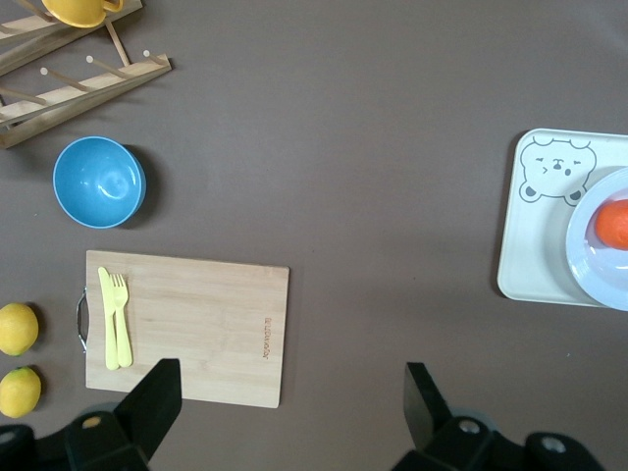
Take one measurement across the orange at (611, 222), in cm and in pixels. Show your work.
Real size ≈ 6.5 cm
Opposite edges: (611, 202), (611, 246)
Size in pixels = 246 - 202 = 44 px
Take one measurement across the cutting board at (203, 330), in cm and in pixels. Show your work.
Real size ≈ 32.5 cm
Opposite edges: (89, 320), (284, 337)
Size in pixels = sqrt((284 - 89)^2 + (337 - 320)^2) = 196 px
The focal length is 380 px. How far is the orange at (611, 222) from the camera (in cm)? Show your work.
Depth = focal length * real size / size in pixels = 380 * 6.5 / 44 = 56.1 cm
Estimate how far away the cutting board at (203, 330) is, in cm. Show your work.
Depth = focal length * real size / size in pixels = 380 * 32.5 / 196 = 63.0 cm
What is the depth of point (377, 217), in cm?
60.2
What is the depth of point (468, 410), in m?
0.63
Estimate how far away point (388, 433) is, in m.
0.64
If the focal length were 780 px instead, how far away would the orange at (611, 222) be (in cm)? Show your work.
Depth = focal length * real size / size in pixels = 780 * 6.5 / 44 = 115.2 cm
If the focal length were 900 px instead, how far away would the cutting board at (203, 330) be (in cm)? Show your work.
Depth = focal length * real size / size in pixels = 900 * 32.5 / 196 = 149.2 cm
